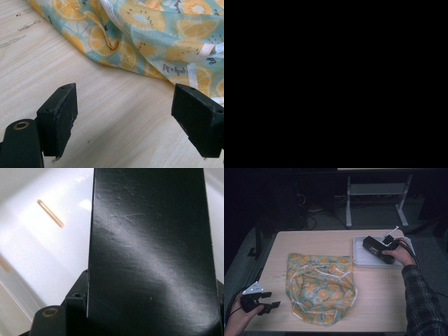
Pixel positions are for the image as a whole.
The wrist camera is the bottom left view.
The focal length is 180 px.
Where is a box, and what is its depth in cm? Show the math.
Location: (150, 267)
Edge pixels: (88, 266), (214, 266)
Size in the image = 214 - 88 = 126 px
Physical size ~ 5.1 cm
Depth = focal length * physical size / size in the image = 180 * 5.1 / 126 = 7.3 cm
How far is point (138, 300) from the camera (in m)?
0.068
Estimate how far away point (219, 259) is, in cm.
14.1
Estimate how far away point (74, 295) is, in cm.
7.5
